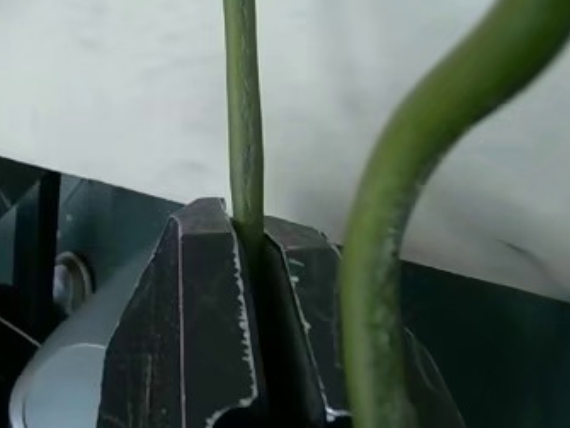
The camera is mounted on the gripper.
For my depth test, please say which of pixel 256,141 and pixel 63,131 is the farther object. pixel 63,131
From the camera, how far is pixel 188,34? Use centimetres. 13.9 centimeters
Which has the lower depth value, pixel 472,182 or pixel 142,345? pixel 142,345
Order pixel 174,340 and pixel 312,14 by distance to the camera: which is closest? pixel 174,340
